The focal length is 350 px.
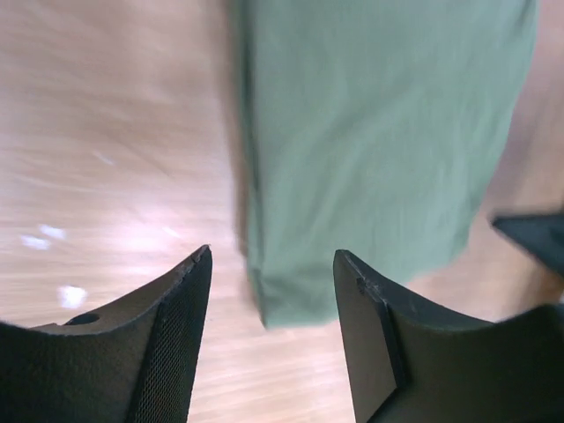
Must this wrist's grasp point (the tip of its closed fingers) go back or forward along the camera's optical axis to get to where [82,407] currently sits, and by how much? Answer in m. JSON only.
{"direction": "back", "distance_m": 0.094}

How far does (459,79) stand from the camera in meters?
0.233

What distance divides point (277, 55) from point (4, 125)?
0.141m

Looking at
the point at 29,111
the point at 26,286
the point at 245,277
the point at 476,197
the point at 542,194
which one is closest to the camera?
the point at 29,111

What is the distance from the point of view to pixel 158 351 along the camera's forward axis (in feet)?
0.263

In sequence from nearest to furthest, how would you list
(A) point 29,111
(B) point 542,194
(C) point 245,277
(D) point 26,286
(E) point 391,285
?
(E) point 391,285, (A) point 29,111, (D) point 26,286, (C) point 245,277, (B) point 542,194

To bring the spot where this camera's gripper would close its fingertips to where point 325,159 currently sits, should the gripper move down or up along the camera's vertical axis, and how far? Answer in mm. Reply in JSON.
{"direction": "up", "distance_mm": 52}

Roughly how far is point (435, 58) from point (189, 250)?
0.204 m

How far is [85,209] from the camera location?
19.9cm

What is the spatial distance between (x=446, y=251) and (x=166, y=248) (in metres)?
0.231

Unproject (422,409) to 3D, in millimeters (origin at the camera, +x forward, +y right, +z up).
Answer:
(67, 27, -38)

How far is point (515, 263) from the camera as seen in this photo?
425 mm

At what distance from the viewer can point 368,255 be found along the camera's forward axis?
0.840 feet

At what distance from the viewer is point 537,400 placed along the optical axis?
0.040 metres

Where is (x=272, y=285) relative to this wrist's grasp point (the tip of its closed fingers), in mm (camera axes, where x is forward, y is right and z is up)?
(104, -4, -34)

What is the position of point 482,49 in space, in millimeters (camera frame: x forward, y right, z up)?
(229, 133, 109)

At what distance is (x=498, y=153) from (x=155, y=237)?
270 mm

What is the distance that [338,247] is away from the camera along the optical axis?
249mm

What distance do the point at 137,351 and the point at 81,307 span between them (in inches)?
7.20

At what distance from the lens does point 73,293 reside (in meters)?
0.212

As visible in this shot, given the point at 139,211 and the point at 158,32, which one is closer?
the point at 158,32

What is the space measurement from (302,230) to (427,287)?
0.200m

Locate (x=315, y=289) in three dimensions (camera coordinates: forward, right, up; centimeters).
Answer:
(25.6, 2.4, -5.6)

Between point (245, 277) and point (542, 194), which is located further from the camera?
point (542, 194)

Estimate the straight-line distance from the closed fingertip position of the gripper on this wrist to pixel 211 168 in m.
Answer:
0.096

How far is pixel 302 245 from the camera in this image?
0.804ft

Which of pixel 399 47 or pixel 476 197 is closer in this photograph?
pixel 399 47
